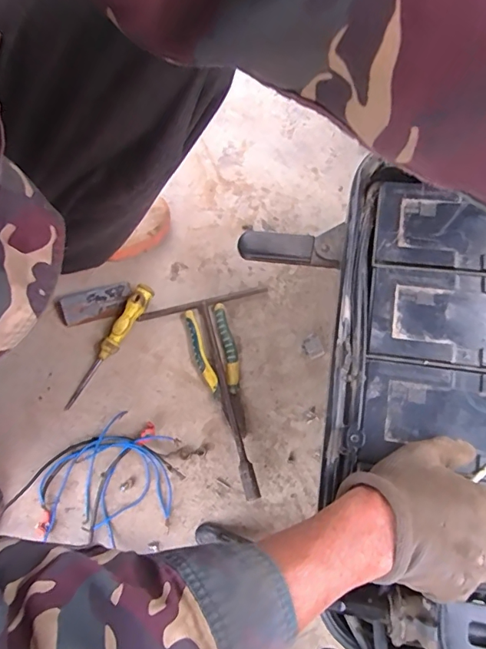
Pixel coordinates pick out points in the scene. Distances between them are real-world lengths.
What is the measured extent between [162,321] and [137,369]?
0.259 feet

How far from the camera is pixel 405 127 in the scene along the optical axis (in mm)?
147

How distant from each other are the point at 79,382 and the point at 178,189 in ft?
1.103

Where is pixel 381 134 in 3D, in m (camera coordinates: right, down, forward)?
(0.047, -0.064, 0.161)

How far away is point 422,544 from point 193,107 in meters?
0.368

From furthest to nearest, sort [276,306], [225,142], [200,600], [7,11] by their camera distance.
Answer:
[225,142] → [276,306] → [7,11] → [200,600]

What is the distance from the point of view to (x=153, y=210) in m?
0.675

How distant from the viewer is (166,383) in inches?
25.26

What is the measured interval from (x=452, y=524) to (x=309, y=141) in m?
0.662

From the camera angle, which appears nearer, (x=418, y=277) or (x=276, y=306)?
(x=418, y=277)

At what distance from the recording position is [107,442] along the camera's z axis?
60.1 cm

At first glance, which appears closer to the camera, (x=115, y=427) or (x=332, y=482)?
(x=332, y=482)

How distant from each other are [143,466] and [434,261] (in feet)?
1.452

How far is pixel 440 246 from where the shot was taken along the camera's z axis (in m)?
0.474

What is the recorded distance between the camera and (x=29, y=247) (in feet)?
1.133

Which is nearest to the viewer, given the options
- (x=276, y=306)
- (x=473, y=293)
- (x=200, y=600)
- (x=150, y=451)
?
(x=200, y=600)

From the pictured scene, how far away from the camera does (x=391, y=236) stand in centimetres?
48.3

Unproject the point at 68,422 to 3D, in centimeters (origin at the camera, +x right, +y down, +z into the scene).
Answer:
(-24.2, 13.6, 61.8)

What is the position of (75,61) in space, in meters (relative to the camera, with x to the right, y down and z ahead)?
(-0.118, -0.184, 0.337)

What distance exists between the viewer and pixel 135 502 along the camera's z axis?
0.594 metres

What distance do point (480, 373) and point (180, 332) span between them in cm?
39.8

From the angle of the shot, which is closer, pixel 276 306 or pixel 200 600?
pixel 200 600

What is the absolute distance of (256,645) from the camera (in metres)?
0.241
